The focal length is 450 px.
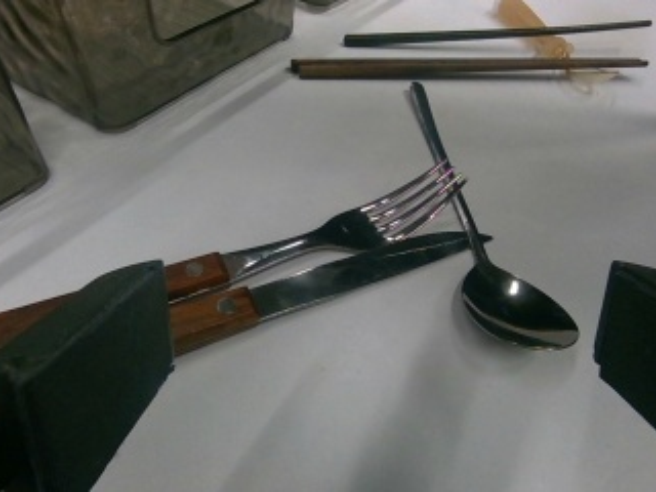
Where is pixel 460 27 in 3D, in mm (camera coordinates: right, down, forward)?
(102, -168, 337)

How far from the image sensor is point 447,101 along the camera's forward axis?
0.264 metres

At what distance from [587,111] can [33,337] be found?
0.313m

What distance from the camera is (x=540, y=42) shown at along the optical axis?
32.6 centimetres

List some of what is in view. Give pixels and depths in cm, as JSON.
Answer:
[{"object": "knife", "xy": [339, 279], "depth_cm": 16.8}, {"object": "spoon", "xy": [511, 308], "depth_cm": 15.5}, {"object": "wood-handled fork", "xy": [359, 224], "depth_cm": 18.8}]

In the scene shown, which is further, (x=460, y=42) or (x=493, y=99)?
(x=460, y=42)

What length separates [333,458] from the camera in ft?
0.429

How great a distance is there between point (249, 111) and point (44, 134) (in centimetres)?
9.5

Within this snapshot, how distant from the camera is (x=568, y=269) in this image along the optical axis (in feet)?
0.620

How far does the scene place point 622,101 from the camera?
29.1 cm

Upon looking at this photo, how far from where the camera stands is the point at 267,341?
15.2 centimetres

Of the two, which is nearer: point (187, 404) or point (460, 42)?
point (187, 404)

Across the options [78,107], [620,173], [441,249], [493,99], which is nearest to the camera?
[441,249]

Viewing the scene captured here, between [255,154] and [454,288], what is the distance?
0.111 meters

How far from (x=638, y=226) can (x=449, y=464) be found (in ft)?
0.522

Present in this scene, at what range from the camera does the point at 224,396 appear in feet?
0.457

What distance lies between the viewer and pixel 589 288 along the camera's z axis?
0.184 m

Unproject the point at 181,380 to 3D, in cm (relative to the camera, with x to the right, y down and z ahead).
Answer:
(-4.6, 4.2, 14.1)
